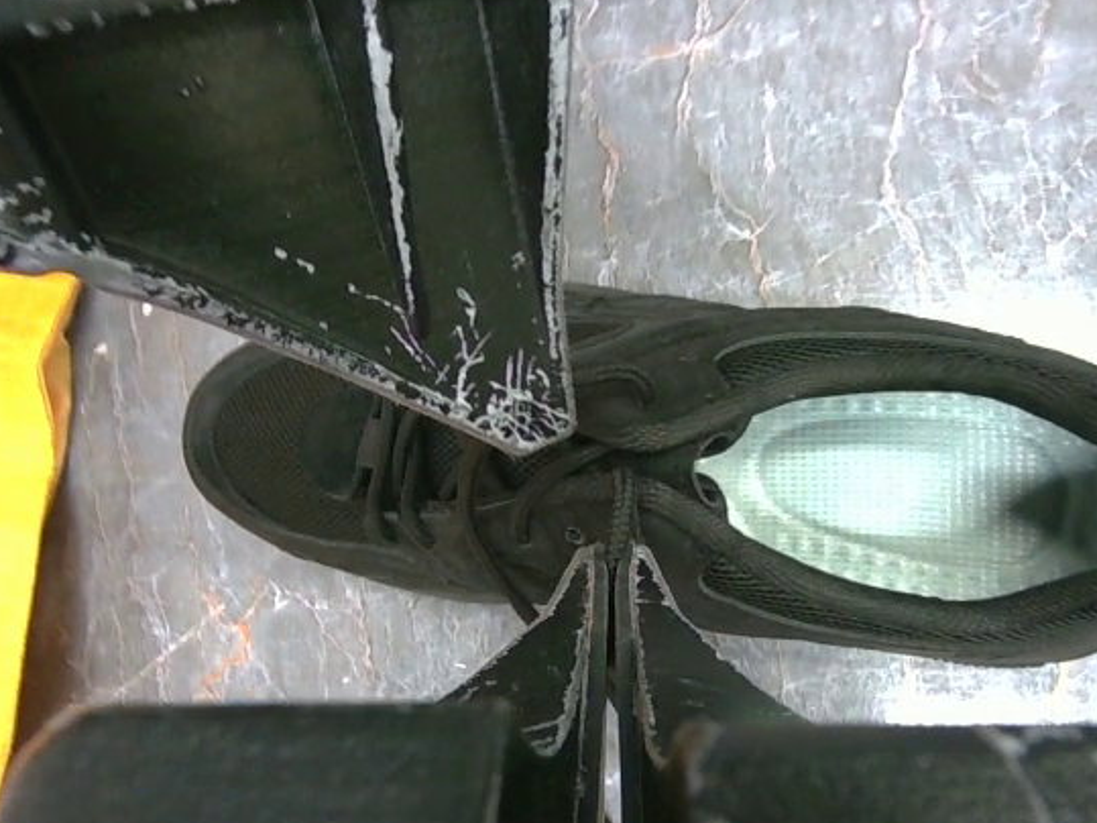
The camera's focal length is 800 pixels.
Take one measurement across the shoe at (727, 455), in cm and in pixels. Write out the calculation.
Real size ≈ 7.0 cm
Opposite edges: (709, 627), (743, 311)
Size in pixels = sqrt((743 - 709)^2 + (627 - 311)^2) = 318 px
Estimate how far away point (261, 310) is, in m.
0.098
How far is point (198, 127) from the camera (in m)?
0.087
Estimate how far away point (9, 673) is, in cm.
26.8
